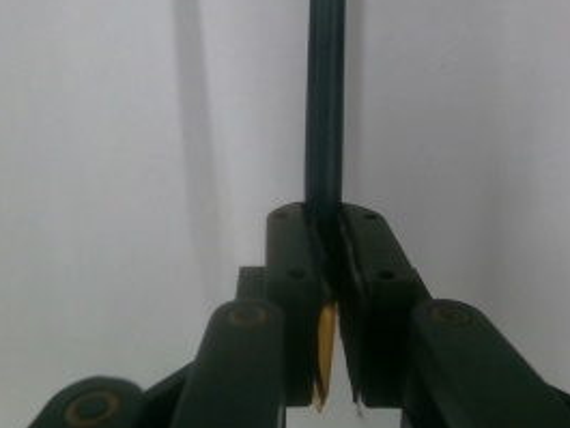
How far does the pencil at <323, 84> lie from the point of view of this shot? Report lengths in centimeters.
8.7 centimeters
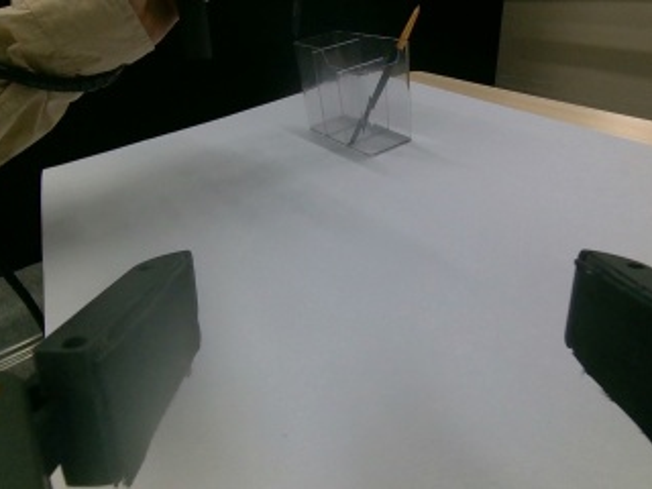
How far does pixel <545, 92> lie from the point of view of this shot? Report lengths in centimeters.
153.1 centimeters
